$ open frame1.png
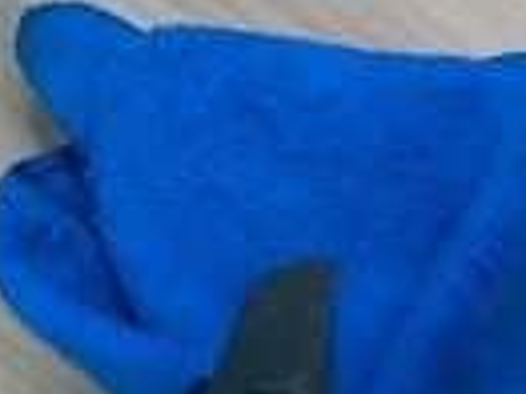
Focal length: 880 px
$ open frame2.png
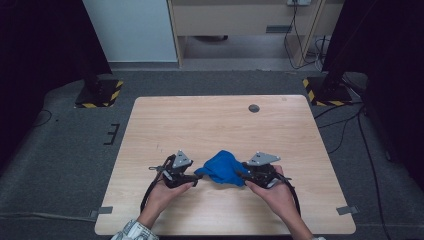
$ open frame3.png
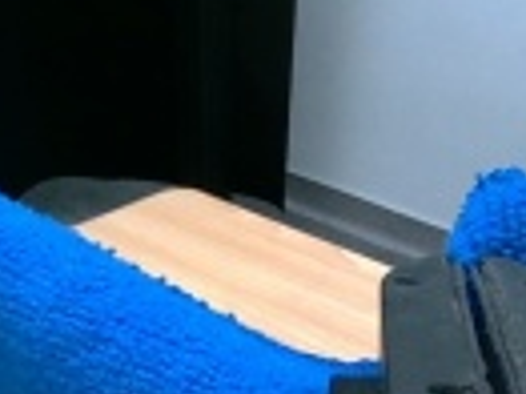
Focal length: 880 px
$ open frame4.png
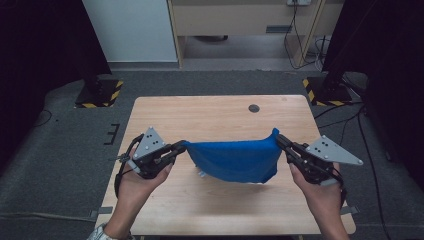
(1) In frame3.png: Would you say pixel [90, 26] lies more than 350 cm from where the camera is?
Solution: no
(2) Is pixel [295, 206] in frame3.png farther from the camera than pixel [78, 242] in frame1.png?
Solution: yes
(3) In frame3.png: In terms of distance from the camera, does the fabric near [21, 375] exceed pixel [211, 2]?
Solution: no
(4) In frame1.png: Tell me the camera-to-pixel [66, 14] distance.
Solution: around 22.9 cm
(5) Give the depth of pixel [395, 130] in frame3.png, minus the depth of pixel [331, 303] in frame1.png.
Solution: 182.6 cm
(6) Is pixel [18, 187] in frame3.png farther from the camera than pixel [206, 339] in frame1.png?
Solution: yes
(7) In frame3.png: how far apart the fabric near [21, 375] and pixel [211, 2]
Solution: around 164.3 cm
